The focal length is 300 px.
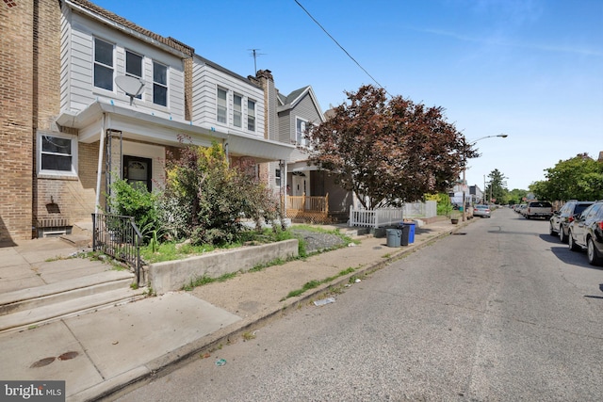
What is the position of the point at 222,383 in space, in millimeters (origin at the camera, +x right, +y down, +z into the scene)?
(-776, 1803, 2924)

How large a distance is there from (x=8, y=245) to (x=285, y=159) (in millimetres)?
9616

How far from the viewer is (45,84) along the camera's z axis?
9164 millimetres

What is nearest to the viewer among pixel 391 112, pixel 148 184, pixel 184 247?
pixel 184 247

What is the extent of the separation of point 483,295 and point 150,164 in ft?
37.4

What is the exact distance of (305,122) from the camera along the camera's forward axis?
67.2 feet

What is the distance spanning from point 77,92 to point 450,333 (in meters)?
11.5

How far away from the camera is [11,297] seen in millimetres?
4000

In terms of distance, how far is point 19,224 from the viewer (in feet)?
26.7

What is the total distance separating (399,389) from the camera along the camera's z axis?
9.20ft

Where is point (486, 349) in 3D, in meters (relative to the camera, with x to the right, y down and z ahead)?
(2.21, 1.78, 3.54)

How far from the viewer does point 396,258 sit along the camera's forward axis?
30.6ft

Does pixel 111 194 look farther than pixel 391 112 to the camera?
No

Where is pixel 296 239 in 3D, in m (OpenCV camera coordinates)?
(-0.15, 1.08, 8.32)

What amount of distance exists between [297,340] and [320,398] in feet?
3.84

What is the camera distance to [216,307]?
15.1ft

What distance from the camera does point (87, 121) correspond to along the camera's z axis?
867 cm

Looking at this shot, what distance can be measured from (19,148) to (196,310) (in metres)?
7.90

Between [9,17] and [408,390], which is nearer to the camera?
[408,390]

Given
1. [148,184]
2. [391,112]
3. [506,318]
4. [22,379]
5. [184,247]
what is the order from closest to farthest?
1. [22,379]
2. [506,318]
3. [184,247]
4. [148,184]
5. [391,112]

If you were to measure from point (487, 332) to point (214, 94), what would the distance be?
13.0 m

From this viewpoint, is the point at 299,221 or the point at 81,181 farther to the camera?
the point at 299,221

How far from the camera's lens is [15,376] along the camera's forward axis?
9.26 feet
